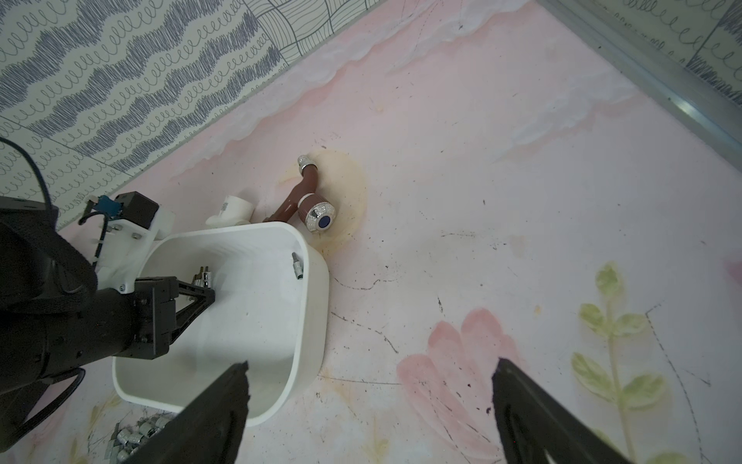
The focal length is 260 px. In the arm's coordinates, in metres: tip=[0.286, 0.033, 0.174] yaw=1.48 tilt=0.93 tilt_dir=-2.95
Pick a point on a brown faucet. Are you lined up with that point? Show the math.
Brown faucet: at (308, 197)
Going straight down, the gripper lands at: (433, 360)
Gap right in the picture ≈ -0.120 m
Gap up in the picture ≈ 0.158 m
Picture right, in the arm's axes = (cos(yaw), sin(yaw)) = (cos(1.48), sin(1.48)) = (0.091, 0.996)
Picture up, in the arm's axes = (-sin(yaw), cos(yaw)) = (-0.996, 0.091)
Move = gap right · picture right + gap up · picture up = -0.120 · (0.091, 0.996) + 0.158 · (-0.996, 0.091) = (-0.168, -0.105) m
Target = tip + move = (0.286, 0.033) + (-0.168, -0.105) = (0.118, -0.072) m
Distance to move = √((-0.168)² + (-0.105)²) = 0.198 m
Lined up (within 0.02 m)? 0.198 ≥ 0.02, so no
